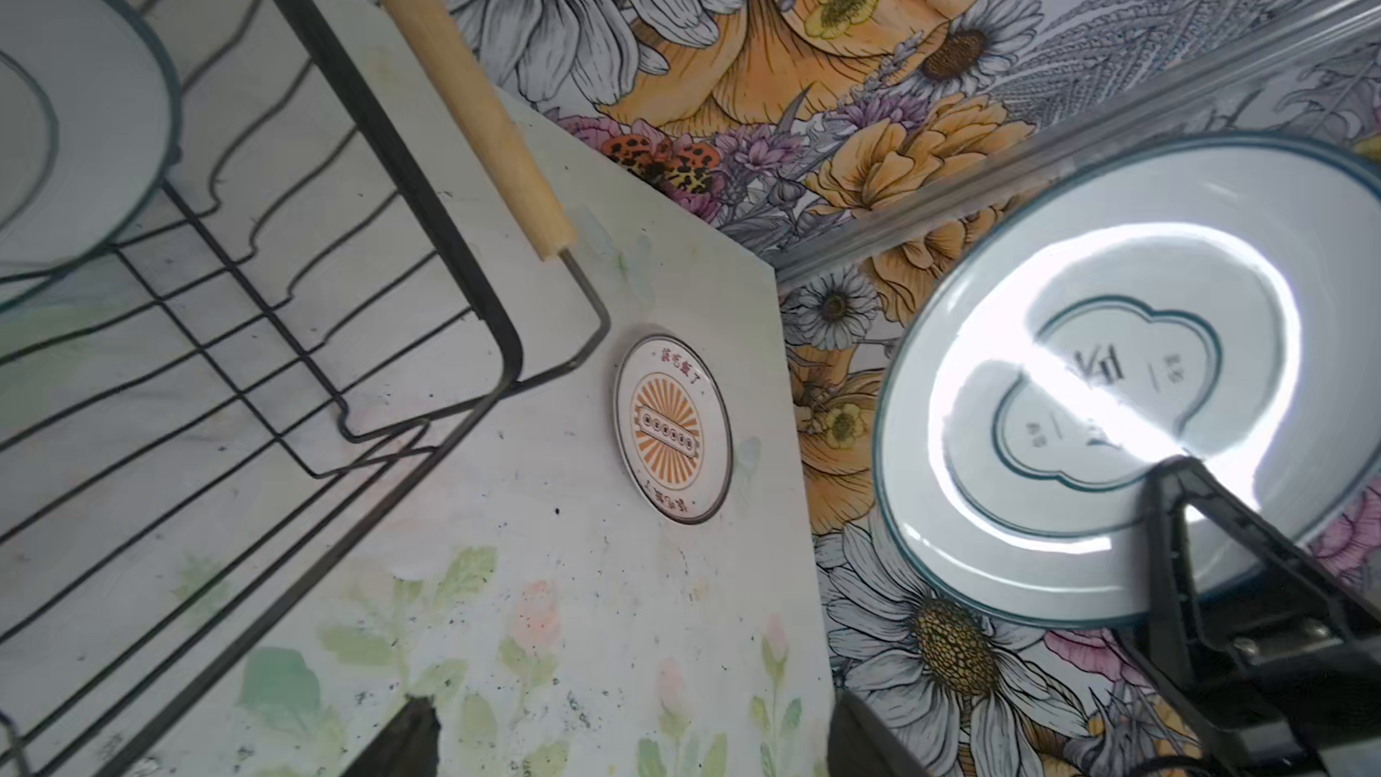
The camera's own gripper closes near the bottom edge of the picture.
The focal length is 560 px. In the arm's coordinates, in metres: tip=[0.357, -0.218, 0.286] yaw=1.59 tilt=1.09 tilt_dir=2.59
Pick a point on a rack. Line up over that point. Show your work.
Rack: pixel (231, 383)
Where the gripper would land: (224, 685)
Gap right in the image: about -0.030 m
Gap up in the image: about 0.137 m
Image right, in the arm's axes = (cos(yaw), sin(yaw)) = (cos(1.59), sin(1.59)) = (-0.019, 1.000)
Image up, in the arm's axes = (-sin(yaw), cos(yaw)) = (-1.000, -0.019)
Move = gap right * image right + gap up * image up = -0.030 * (-0.019, 1.000) + 0.137 * (-1.000, -0.019) = (-0.136, -0.033) m
New position = tip + move = (0.357, -0.218) + (-0.136, -0.033) = (0.221, -0.251) m
Length of the move = sqrt((-0.136)^2 + (-0.033)^2) = 0.140 m
Lined up to begin with (within 0.02 m)? 0.140 >= 0.02, so no
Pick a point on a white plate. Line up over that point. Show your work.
White plate: pixel (1197, 307)
Where the gripper would land: (224, 685)
Gap right in the image: about 0.181 m
Gap up in the image: about 0.116 m
Image right, in the arm's axes = (cos(yaw), sin(yaw)) = (cos(1.59), sin(1.59)) = (-0.019, 1.000)
Image up, in the arm's axes = (-sin(yaw), cos(yaw)) = (-1.000, -0.019)
Move = gap right * image right + gap up * image up = 0.181 * (-0.019, 1.000) + 0.116 * (-1.000, -0.019) = (-0.119, 0.179) m
New position = tip + move = (0.357, -0.218) + (-0.119, 0.179) = (0.238, -0.039) m
Length of the move = sqrt((-0.119)^2 + 0.179^2) = 0.215 m
Lined up to begin with (within 0.02 m)? 0.215 >= 0.02, so no
